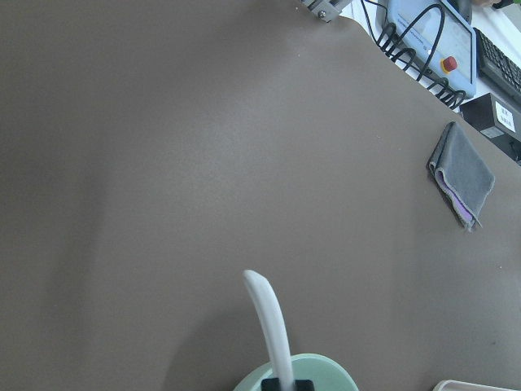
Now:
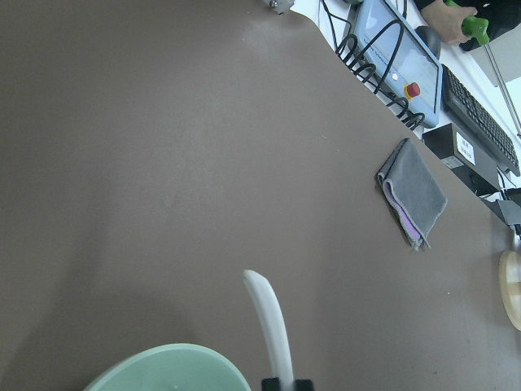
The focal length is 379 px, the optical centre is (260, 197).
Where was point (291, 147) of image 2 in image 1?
[351, 153]
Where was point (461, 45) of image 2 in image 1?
[493, 5]
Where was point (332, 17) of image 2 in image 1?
[364, 1]
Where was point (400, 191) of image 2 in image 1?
[451, 177]
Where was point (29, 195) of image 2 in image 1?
[158, 238]
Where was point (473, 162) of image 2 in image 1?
[513, 129]
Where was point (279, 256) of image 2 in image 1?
[353, 257]
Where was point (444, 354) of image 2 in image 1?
[501, 324]
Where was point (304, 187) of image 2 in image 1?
[367, 189]
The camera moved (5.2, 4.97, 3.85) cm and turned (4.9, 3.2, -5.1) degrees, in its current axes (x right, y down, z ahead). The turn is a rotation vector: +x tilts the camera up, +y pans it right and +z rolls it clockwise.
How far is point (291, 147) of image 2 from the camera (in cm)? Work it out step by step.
Same point in image 1: (351, 153)
Lens distortion: small
With the camera's turn undone = (351, 153) rotated by (-4.9, -3.2, 5.1) degrees = (331, 193)
Parallax in y = 193 − 147 = 46 px
Pixels from centre = 193 − 197 = -4 px
Depth = (focal length × move down − pixels from centre × move ahead) / parallax = (379 × 4.97 − (-4) × 3.85) / 46 = (1883.63 − (-15.4)) / 46 = 1899.03 / 46 = 41.3 cm
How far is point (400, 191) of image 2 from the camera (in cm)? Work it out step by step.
Same point in image 1: (451, 177)
Lens distortion: small
With the camera's turn undone = (451, 177) rotated by (-4.9, -3.2, 5.1) degrees = (425, 225)
Parallax in y = 225 − 191 = 34 px
Pixels from centre = 225 − 197 = 28 px
Depth = (focal length × move down − pixels from centre × move ahead) / parallax = (379 × 4.97 − 28 × 3.85) / 34 = (1883.63 − 107.8) / 34 = 1775.83 / 34 = 52.2 cm
